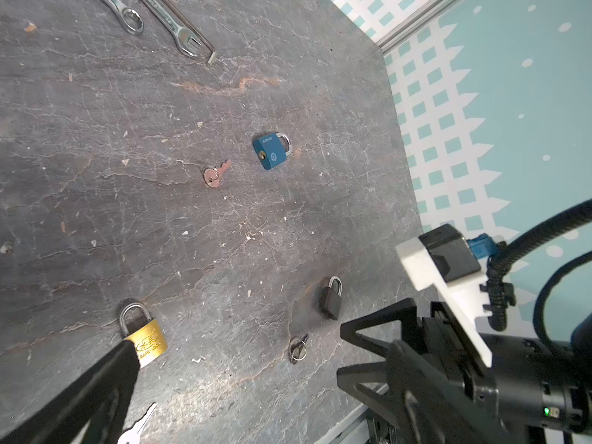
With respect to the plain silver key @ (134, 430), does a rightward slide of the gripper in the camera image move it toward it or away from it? away from it
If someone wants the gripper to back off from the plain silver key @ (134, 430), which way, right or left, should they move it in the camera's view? right
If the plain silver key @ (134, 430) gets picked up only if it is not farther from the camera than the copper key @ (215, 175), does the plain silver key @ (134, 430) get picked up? yes
